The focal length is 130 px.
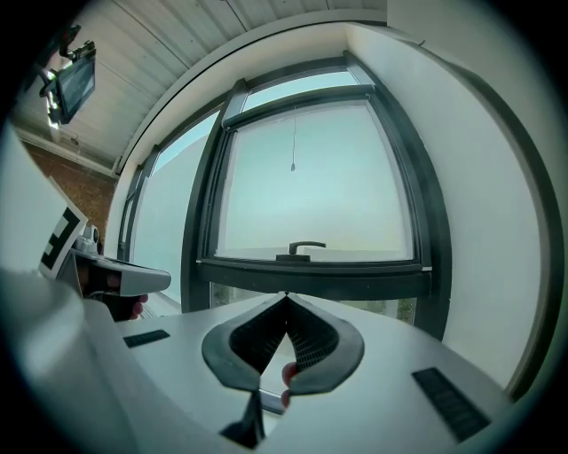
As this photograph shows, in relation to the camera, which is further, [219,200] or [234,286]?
[219,200]

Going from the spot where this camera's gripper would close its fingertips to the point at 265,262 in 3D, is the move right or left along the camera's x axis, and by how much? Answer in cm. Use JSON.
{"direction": "left", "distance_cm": 6.3}

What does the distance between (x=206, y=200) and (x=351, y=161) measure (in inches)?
25.66

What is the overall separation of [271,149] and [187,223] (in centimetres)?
53.4

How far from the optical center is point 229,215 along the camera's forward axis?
60.2cm

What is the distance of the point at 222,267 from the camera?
19.00 inches

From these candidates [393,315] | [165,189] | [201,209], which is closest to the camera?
[393,315]

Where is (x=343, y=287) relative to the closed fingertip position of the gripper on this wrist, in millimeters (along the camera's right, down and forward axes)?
(167, 117, 232)

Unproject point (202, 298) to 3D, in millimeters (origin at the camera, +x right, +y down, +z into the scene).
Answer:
(-392, 335, 523)

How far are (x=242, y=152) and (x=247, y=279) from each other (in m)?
0.65

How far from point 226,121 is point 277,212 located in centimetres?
67.2

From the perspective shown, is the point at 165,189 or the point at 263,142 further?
the point at 165,189

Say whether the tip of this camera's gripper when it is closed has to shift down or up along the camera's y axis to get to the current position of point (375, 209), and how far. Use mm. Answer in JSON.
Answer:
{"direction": "up", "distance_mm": 112}

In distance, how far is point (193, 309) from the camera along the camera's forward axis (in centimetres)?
47.3

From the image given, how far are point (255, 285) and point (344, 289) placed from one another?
0.933ft

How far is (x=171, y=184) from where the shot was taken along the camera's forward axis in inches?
33.93

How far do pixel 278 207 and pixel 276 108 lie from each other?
0.53 metres

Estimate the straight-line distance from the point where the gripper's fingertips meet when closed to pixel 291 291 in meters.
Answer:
0.31

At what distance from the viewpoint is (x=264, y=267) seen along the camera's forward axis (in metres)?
0.42

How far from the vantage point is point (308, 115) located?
583 millimetres

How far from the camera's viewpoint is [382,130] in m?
0.41

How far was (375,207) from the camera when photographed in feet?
1.33

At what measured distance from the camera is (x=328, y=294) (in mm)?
348

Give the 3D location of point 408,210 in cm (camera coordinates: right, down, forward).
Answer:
(38.0, -5.1, 33.0)

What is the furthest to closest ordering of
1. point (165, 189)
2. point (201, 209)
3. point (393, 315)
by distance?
point (165, 189) → point (201, 209) → point (393, 315)

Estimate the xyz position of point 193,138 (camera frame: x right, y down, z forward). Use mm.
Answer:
(-829, -784, 916)

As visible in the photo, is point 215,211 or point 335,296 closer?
point 335,296
